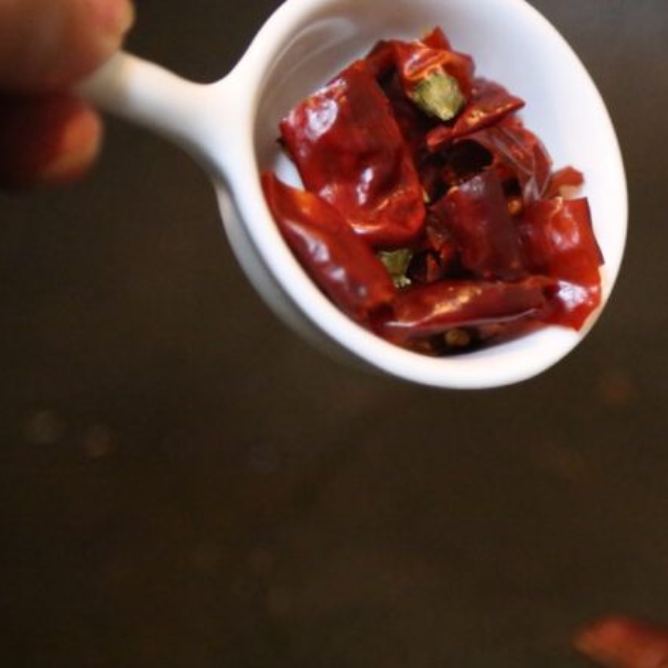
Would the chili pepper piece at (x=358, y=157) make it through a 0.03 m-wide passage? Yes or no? yes
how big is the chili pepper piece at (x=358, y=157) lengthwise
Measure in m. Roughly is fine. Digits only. 0.02
